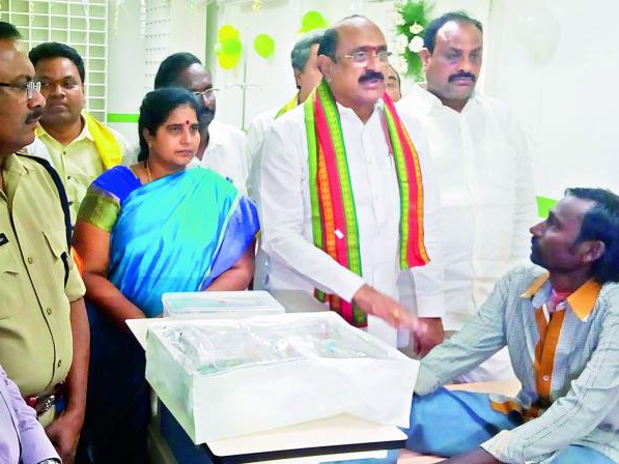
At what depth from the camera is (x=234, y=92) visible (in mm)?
5703

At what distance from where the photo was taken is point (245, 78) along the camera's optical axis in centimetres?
545

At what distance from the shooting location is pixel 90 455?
2.14m

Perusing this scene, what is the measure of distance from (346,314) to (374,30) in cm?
83

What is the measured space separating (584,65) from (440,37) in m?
0.42

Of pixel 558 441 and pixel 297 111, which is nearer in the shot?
pixel 558 441

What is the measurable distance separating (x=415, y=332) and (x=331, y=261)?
0.33 m

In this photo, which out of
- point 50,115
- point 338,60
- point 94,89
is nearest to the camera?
point 338,60

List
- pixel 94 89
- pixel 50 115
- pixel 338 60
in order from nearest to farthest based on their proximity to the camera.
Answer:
pixel 338 60 → pixel 50 115 → pixel 94 89

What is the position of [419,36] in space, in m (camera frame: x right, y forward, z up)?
(0.37, 2.49, 0.66)

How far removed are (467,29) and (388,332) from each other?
92 centimetres

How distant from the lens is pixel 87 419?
7.10 ft

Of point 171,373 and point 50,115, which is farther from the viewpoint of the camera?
point 50,115

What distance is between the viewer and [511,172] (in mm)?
2181

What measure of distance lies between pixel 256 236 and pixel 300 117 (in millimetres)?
402

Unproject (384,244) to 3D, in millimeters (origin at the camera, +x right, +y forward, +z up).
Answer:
(226, 2233, -39)

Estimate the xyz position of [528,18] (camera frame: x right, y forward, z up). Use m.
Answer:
(0.64, 2.18, 0.63)

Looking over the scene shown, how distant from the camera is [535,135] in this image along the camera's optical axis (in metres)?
2.11

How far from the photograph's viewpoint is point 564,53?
2032mm

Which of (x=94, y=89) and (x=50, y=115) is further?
(x=94, y=89)

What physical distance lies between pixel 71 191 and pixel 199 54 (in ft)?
13.4

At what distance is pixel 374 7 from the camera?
2.82 metres

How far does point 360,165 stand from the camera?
2.22m
